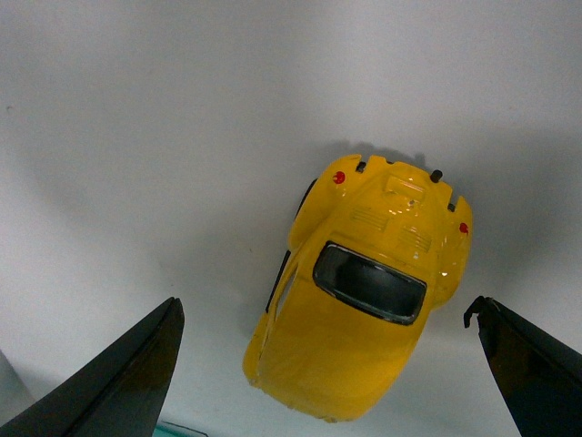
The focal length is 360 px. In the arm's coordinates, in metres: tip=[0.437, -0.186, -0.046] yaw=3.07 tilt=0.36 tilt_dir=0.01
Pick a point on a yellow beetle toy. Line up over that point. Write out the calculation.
Yellow beetle toy: pixel (364, 310)
Where the gripper would land: (322, 300)
Offset right in the image ≈ 0.012 m
Offset up in the image ≈ 0.010 m (measured in the arm's xy plane; from this camera angle, the point appears below the landing spot)
Image right, in the arm's axes = (cos(yaw), sin(yaw)) = (cos(3.07), sin(3.07)) = (-0.997, 0.072)
Image up, in the arm's axes = (-sin(yaw), cos(yaw)) = (-0.072, -0.997)
Move = offset right · image right + offset up · image up = 0.012 · (-0.997, 0.072) + 0.010 · (-0.072, -0.997) = (-0.013, -0.009) m
Target = tip + move = (0.437, -0.186) + (-0.013, -0.009) = (0.424, -0.195) m
Distance to move = √((-0.013)² + (-0.009)²) = 0.016 m
Lined up already (within 0.02 m)? 0.016 < 0.02, so yes
